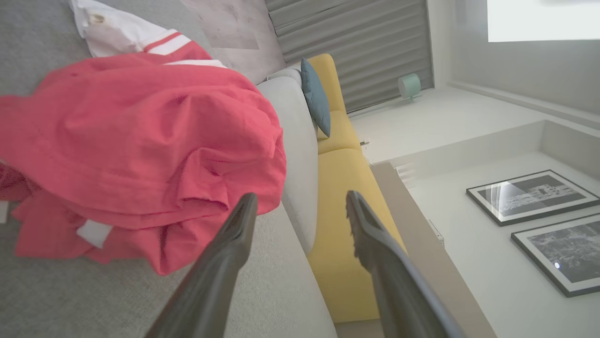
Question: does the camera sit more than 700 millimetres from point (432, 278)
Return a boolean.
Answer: true

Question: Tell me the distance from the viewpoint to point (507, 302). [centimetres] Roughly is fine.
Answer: 102

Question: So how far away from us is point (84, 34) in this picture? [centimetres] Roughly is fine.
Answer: 16

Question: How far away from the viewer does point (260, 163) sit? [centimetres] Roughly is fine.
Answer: 18

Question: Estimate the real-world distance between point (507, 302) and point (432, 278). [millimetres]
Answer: 422

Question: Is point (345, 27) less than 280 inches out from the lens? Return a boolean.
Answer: true

